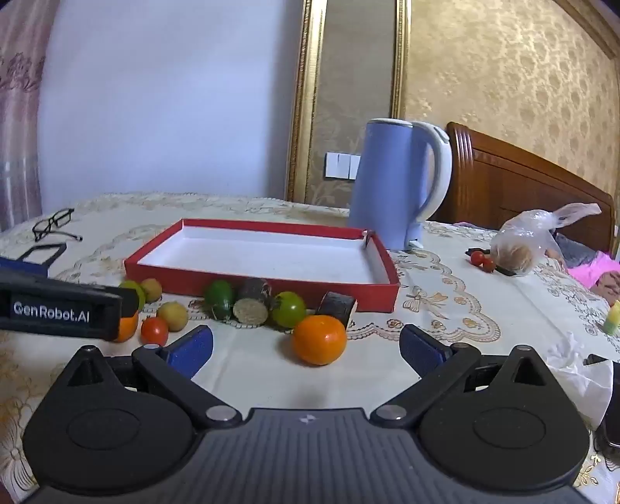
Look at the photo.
**If I nudge the green tomato at (287,312) closer to the blue kettle, which way does it travel in the photo, left or right?**
right

**Shove the blue kettle away from the small red tomato at (154,331): does it go right or left in this picture?**
right

**Towing the blue kettle and the small red tomato at (154,331) away from the lens together, is the small red tomato at (154,331) the trailing one?**
yes

**A tool is carried from the small red tomato at (154,331) straight over to the green tomato at (287,312). Does it head left or right in the picture?**
right

**With +z pointing forward from the camera, does the blue kettle have the greater z coordinate compared with the green tomato at (287,312)?**
yes

**Rotating the picture 90 degrees counterclockwise, which would sit farther right, the blue kettle or the small red tomato at (154,331)?**
the small red tomato

